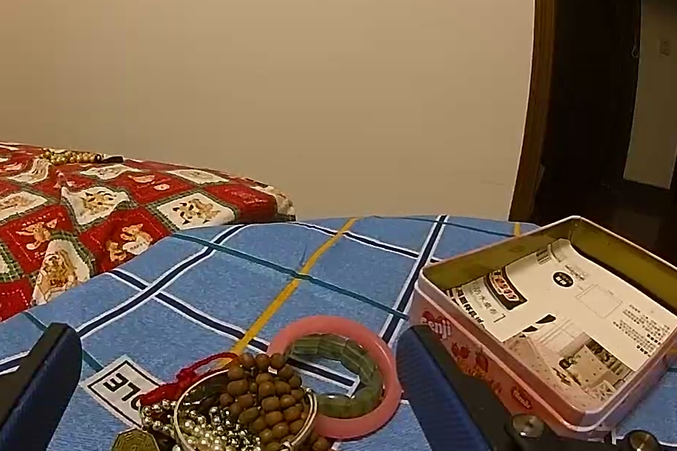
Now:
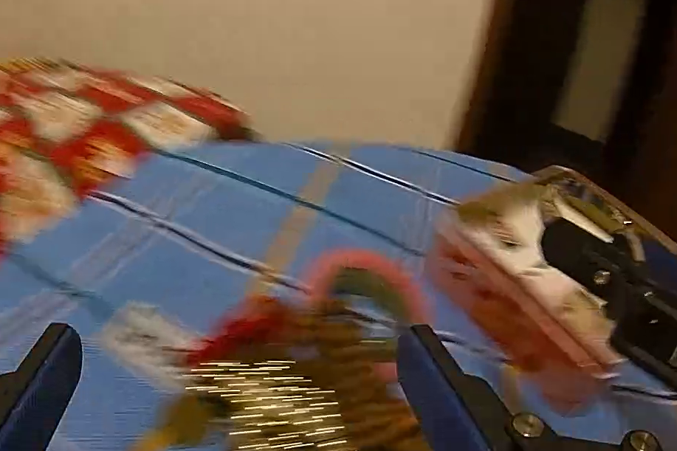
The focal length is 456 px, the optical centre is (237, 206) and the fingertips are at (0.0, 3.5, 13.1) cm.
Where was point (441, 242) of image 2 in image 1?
[421, 303]
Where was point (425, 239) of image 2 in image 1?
[408, 301]
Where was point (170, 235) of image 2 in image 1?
[162, 302]
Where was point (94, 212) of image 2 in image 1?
[100, 282]
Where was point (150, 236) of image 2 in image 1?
[143, 303]
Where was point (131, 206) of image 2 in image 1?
[132, 278]
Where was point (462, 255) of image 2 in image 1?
[439, 315]
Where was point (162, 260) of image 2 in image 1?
[149, 322]
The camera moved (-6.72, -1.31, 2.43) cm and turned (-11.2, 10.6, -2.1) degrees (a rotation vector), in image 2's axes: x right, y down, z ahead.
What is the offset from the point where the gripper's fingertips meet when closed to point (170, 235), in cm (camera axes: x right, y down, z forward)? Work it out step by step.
Match in image 1: (162, 302)
Lens distortion: small
Without the rotation = (162, 302) rotated by (11.2, -10.6, 2.1) degrees = (72, 209)
Shift in x = 72 - 170 = -98 px
Pixels from centre = 72 - 237 = -165 px
Depth = (focal length * move right - pixels from centre * move ahead) / shift = (456 * (-6.72) - (-165) * 2.43) / (-98) = (-3064.32 - (-400.95)) / (-98) = -2663.37 / (-98) = 27.2 cm
Right of the camera = (x - centre x) * depth / focal length = (170 - 237) * 27.2 / 456 = -4.0 cm
Down from the camera = (y - centre y) * depth / focal length = (235 - 206) * 27.2 / 456 = 1.7 cm
From the fingertips = (right, down, depth) - fingertips = (-4.0, 1.7, 27.2) - (0.0, 3.5, 13.1) = (-4.0, -1.8, 14.1) cm
Would closing now pinch that exact spot? no
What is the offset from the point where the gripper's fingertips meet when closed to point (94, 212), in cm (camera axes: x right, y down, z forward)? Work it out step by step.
Match in image 1: (100, 282)
Lens distortion: small
Without the rotation = (100, 282) rotated by (11.2, -10.6, 2.1) degrees = (2, 187)
Shift in x = 2 - 94 = -92 px
Pixels from centre = 2 - 237 = -235 px
Depth = (focal length * move right - pixels from centre * move ahead) / shift = (456 * (-6.72) - (-235) * 2.43) / (-92) = (-3064.32 - (-571.05)) / (-92) = -2493.27 / (-92) = 27.1 cm
Right of the camera ≈ -8.8 cm
Down from the camera ≈ 0.4 cm
From the fingertips = (right, down, depth) - fingertips = (-8.8, 0.4, 27.1) - (0.0, 3.5, 13.1) = (-8.8, -3.1, 14.0) cm
Would closing now pinch that exact spot? no
